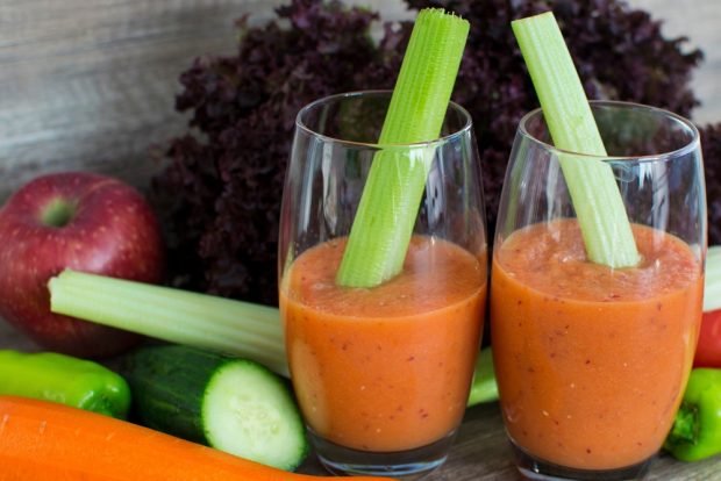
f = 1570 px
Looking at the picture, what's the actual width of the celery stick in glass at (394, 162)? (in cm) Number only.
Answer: 1.9
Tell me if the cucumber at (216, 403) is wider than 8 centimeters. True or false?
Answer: false
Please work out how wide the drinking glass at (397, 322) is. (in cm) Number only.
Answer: 7.0
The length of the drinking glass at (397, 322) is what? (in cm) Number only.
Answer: 13.2
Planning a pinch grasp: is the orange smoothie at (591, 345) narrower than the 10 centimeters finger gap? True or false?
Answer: true
